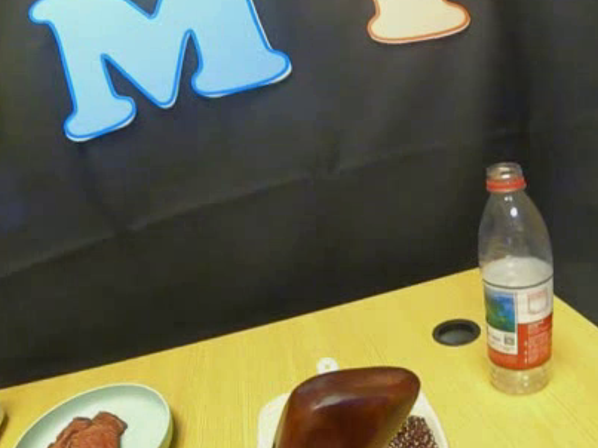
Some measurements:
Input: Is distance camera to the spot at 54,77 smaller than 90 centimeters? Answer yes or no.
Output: Yes.
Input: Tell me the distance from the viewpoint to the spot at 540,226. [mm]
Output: 344 millimeters.
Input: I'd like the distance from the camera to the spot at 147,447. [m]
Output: 0.410 meters.
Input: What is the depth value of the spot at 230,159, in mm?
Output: 680 millimeters.
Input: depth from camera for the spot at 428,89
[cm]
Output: 67.0 centimeters.
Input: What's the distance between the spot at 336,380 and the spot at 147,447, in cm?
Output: 41.7 centimeters.
